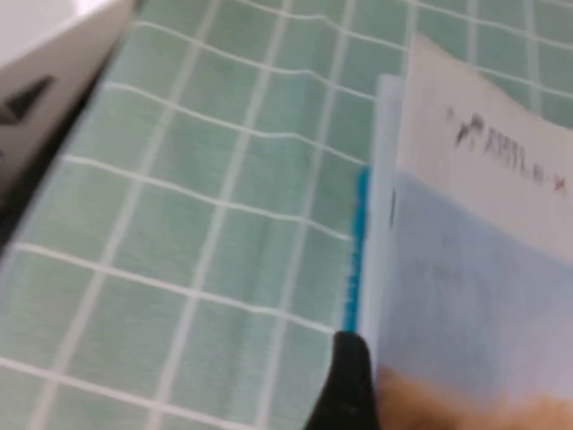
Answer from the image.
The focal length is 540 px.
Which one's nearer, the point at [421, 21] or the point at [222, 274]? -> point at [222, 274]
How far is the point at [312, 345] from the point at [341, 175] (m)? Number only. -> 0.097
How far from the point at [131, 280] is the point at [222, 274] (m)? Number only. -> 0.040
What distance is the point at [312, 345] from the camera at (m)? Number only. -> 0.232
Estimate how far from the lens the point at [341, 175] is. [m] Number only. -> 0.287
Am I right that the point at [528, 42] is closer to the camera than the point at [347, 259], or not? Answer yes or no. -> no
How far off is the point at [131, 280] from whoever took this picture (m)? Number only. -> 0.240
